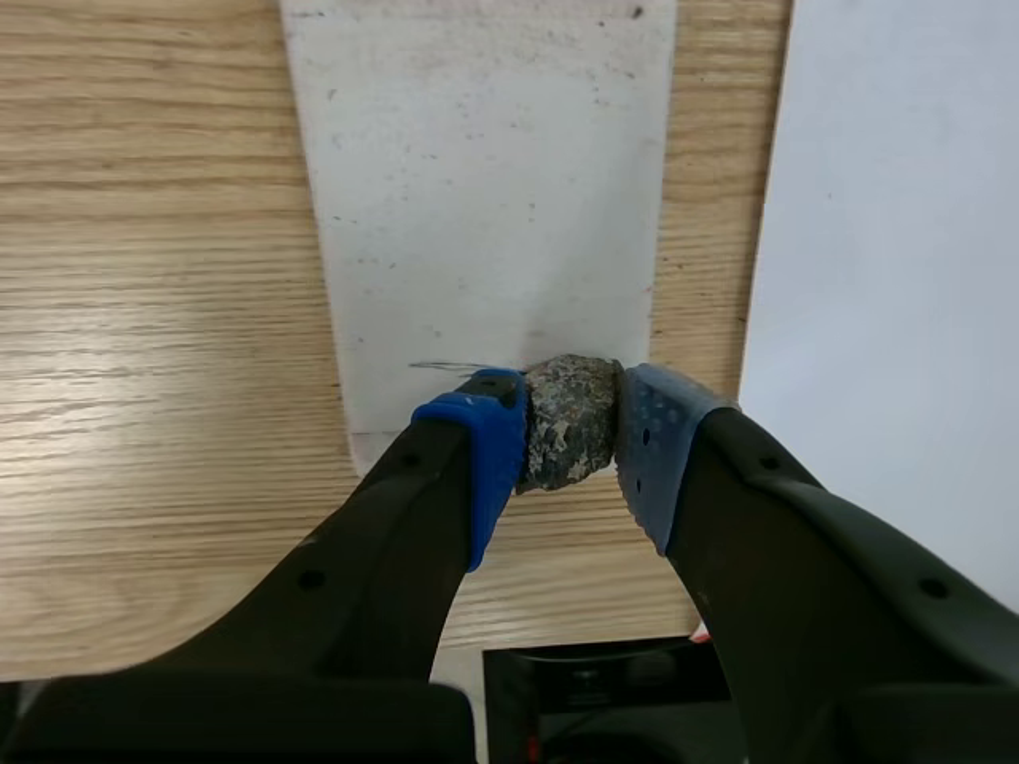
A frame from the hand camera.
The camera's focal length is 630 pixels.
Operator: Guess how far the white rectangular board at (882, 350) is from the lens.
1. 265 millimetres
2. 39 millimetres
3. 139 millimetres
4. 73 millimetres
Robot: 3.
